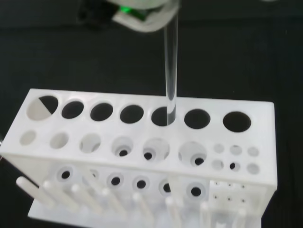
Which is nearer to us in this shot, the white test tube rack at (142, 156) or the spot at (232, 69)?
=> The white test tube rack at (142, 156)
What's the camera depth reading for the spot at (120, 37)? [centimetres] No need to be exact. Say it as you would aloud.
=> Forty-five centimetres
Could you estimate how far the spot at (150, 174) is from the camera? [centimetres] No need to be exact. Say it as you would aloud.
=> Thirty centimetres
How far away does the spot at (178, 217) sit from the point where this was shot? [centimetres] No need to be exact. Say it as you would aloud.
=> Twenty-five centimetres
distance from camera to the spot at (162, 206)? [centimetres] No need to be exact. Say it as you would aloud.
=> Twenty-eight centimetres
Between the spot at (196, 65) and the spot at (130, 139), which is at greater depth?
=> The spot at (196, 65)
How far is the spot at (130, 139) to the white test tube rack at (142, 156)? [centimetres] No need to be exact. Say it as you would aloud.
=> Two centimetres
